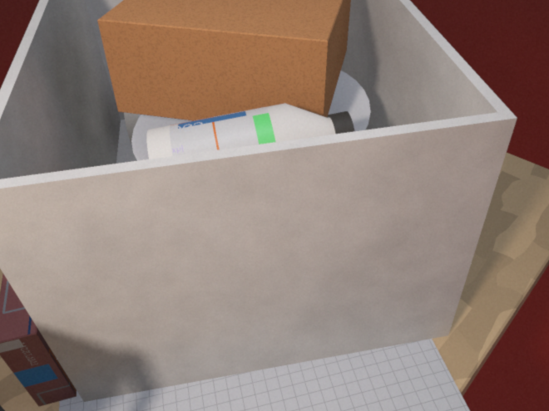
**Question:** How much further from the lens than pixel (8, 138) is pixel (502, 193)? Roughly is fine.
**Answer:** From the camera, pixel (502, 193) is more distant than pixel (8, 138) by 0.24 m.

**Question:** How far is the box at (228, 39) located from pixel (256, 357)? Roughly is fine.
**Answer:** As the crow flies, the box at (228, 39) to pixel (256, 357) is 0.24 m.

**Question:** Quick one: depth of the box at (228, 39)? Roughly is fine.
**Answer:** The distance between the lens and the box at (228, 39) is 0.37 m.

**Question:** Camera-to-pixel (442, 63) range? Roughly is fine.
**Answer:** In this image, the depth of pixel (442, 63) is roughly 0.35 m.

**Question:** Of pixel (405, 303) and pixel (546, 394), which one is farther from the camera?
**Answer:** Of pixel (546, 394) and pixel (405, 303), the camera is farther from pixel (546, 394).

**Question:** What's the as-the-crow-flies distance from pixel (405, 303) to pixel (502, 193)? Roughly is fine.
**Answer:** The distance of pixel (405, 303) from pixel (502, 193) is about 0.24 m.

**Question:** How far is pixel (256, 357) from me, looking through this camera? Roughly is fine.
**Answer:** The distance between the lens and pixel (256, 357) is 0.41 m.

